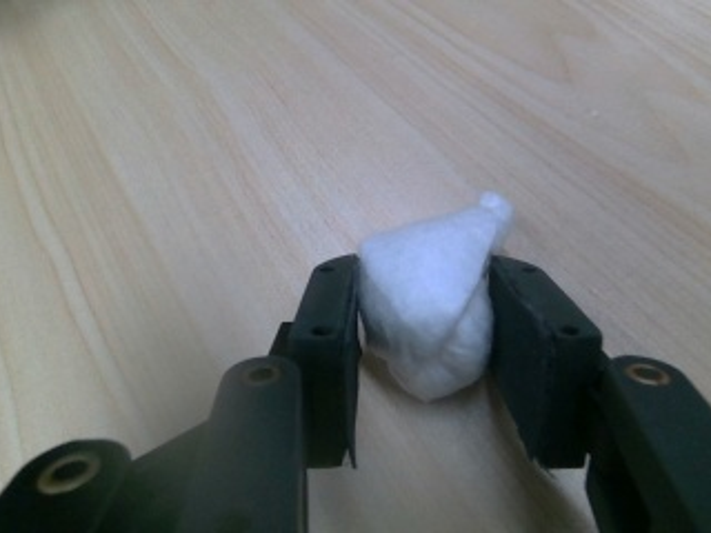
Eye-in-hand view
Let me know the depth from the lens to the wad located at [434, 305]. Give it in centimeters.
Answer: The camera is 8.6 cm from the wad located at [434, 305].
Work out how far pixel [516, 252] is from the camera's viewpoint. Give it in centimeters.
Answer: Depth: 11.9 cm.
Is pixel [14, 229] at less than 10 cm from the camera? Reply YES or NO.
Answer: NO
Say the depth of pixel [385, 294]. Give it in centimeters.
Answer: Somewhere near 9.1 cm.
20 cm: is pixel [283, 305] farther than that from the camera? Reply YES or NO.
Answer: NO
